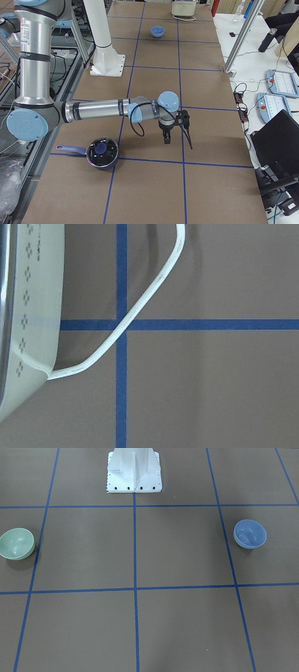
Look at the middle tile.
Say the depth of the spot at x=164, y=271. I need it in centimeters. 36.8 centimeters.
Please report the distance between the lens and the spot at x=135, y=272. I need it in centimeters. 36.7 centimeters.
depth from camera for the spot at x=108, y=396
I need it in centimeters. 37.4 centimeters.
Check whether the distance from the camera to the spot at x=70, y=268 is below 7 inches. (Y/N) N.
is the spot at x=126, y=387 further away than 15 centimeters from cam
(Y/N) Y.
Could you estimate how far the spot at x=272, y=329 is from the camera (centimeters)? 38.1 centimeters.
